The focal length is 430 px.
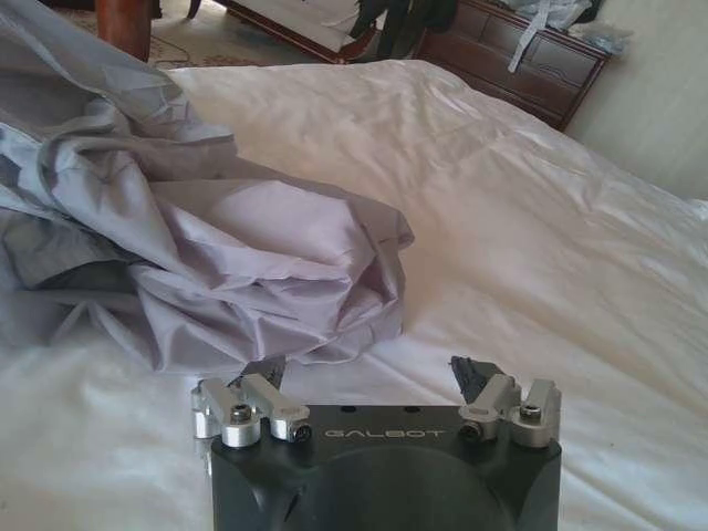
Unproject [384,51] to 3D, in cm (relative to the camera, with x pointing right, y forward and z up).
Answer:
(23.6, 282.2, 142.1)

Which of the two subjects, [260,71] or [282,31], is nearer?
[260,71]

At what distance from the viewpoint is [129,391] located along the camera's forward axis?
0.308 meters

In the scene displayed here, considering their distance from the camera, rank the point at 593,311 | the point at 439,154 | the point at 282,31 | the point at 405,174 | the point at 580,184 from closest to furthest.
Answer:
the point at 593,311, the point at 405,174, the point at 439,154, the point at 580,184, the point at 282,31

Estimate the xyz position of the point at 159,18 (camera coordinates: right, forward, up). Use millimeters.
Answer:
(-1440, 3278, 1911)

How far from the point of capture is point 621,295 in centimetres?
62.6

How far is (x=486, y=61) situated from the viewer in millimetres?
2845

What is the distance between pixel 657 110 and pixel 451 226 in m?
3.090

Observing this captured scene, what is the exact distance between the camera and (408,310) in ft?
1.503

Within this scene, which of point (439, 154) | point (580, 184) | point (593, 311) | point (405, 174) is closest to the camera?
point (593, 311)

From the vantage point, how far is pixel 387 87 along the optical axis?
3.872 feet

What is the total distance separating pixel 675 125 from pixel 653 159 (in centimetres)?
24.1

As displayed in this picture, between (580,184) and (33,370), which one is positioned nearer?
(33,370)

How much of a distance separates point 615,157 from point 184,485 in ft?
11.703

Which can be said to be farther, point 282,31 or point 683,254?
point 282,31

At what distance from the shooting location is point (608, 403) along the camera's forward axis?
427mm

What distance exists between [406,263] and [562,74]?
2738 millimetres

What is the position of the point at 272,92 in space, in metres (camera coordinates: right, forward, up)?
(-0.143, 0.817, 0.333)

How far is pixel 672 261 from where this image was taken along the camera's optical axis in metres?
0.799

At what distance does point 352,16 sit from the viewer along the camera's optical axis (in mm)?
2983

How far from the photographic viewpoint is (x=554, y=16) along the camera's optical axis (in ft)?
8.487

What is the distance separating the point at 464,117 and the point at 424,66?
47.2 centimetres

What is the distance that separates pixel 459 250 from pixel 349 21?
2.922 metres
